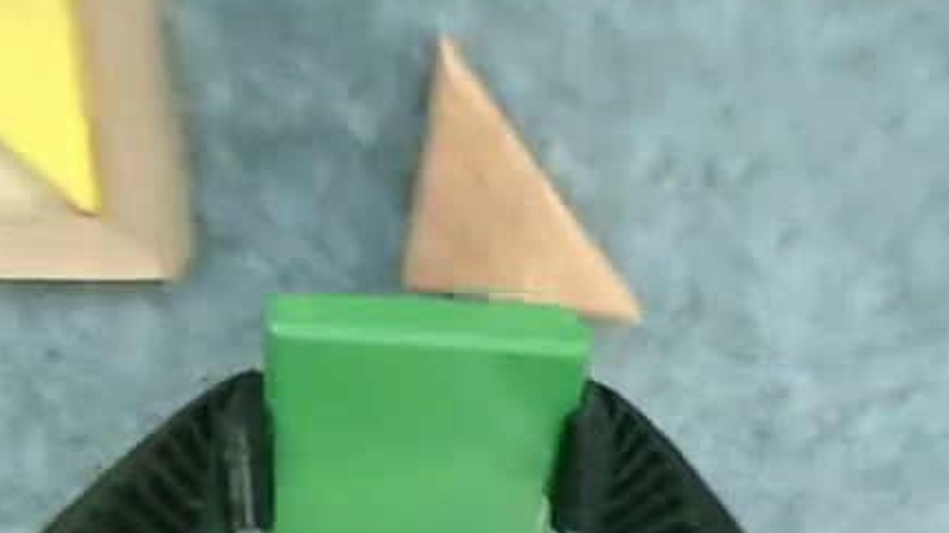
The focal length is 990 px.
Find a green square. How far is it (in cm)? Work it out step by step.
Location: (419, 410)
Opposite edges: (273, 424), (557, 438)
Size in the image = √((557 − 273)² + (438 − 424)²) = 284 px
True size ≈ 3.4 cm
Depth = focal length × true size ÷ size in the image = 990 × 3.4 ÷ 284 = 11.9 cm
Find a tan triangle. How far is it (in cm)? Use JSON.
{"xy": [498, 232], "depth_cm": 13.4}
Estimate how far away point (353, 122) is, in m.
0.138
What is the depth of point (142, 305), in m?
0.149
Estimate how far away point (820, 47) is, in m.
0.132
